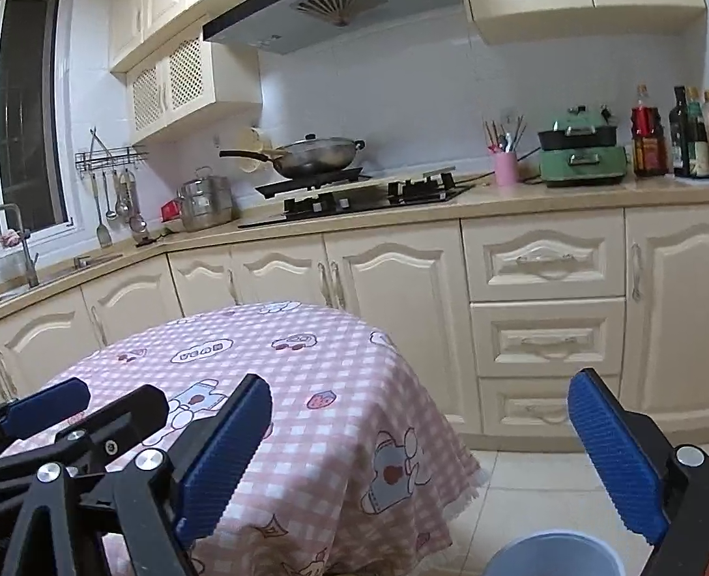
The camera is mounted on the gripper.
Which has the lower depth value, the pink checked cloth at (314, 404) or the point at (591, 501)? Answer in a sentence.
The pink checked cloth at (314, 404) and the point at (591, 501) differ in depth, and the closer of them is the pink checked cloth at (314, 404).
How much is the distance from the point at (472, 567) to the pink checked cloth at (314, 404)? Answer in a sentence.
As the crow flies, the point at (472, 567) to the pink checked cloth at (314, 404) is 76.2 centimeters.
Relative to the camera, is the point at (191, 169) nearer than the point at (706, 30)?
No.
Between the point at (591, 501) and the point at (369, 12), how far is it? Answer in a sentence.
Going straight from the point at (369, 12) to the point at (591, 501) covers 182.4 centimeters.
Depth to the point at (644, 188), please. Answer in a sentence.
Seen from the camera, the point at (644, 188) lies at a depth of 73.2 centimeters.
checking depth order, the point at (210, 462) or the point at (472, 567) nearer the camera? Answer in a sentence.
For the point at (210, 462) versus the point at (472, 567), closer to the camera is the point at (210, 462).
